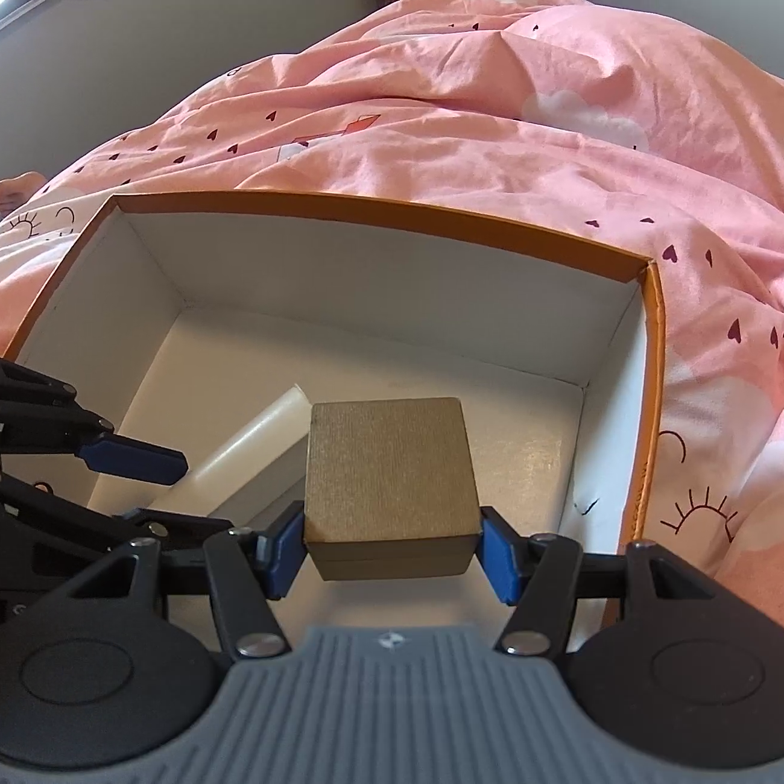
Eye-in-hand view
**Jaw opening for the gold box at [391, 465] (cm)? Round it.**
5 centimeters

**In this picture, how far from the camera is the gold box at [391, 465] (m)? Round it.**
0.13 meters

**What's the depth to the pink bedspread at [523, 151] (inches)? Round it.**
14 inches

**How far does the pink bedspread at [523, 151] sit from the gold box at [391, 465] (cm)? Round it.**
34 centimeters

